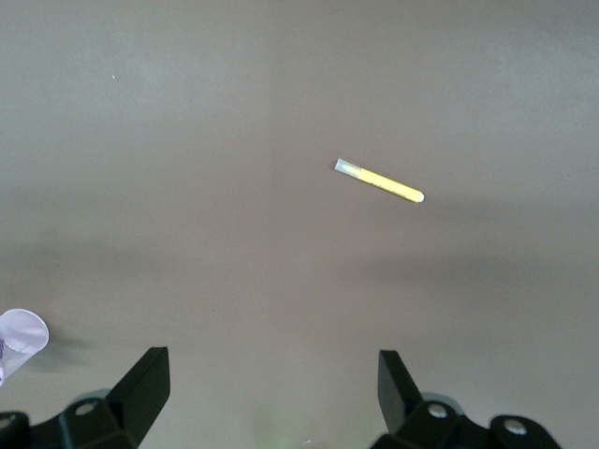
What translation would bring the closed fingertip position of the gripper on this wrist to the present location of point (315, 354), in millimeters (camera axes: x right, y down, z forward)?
(34, 150, 428)

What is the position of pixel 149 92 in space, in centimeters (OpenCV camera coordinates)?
(-20.7, -18.2, 48.8)

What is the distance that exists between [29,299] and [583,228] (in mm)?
860

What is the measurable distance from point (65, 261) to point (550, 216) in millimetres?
733

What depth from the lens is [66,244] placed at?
1.809 feet

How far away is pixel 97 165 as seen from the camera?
0.517 meters

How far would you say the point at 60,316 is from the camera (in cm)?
58.6

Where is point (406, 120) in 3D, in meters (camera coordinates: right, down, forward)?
(0.142, -0.143, 0.489)

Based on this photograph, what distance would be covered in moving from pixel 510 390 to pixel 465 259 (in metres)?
0.256

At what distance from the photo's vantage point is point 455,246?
0.535m

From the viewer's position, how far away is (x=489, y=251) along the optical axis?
21.08 inches

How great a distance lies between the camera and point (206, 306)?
573 mm

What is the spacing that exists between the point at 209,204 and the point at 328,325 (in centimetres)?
26.4

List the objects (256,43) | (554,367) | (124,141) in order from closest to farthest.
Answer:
(256,43) → (124,141) → (554,367)

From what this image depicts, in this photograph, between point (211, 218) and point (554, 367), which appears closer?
point (211, 218)

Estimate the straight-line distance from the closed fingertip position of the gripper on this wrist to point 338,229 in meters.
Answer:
0.378

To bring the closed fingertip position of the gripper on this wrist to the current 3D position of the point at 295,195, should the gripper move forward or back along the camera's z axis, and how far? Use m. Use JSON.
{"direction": "forward", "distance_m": 0.357}

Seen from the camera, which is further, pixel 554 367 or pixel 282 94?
pixel 554 367

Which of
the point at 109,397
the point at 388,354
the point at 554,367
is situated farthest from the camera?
the point at 554,367

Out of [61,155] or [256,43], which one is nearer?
[256,43]

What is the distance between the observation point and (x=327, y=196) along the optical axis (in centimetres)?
52.0

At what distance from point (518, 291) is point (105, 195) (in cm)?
63.9

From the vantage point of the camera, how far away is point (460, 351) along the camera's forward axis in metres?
0.583

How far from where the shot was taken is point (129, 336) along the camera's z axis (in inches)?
23.33

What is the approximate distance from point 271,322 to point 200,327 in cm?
11.7

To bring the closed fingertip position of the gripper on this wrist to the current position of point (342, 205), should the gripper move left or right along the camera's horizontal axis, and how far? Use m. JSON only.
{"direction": "right", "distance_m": 0.069}

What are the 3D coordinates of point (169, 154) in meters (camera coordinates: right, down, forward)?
(-0.186, -0.101, 0.510)
